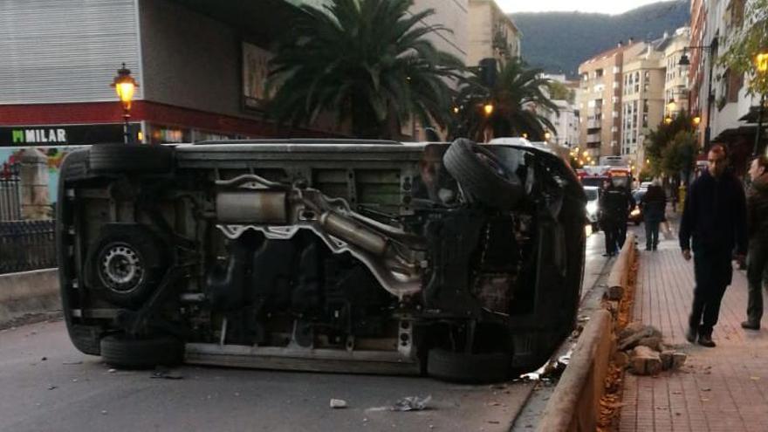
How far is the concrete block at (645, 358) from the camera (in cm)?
555.9
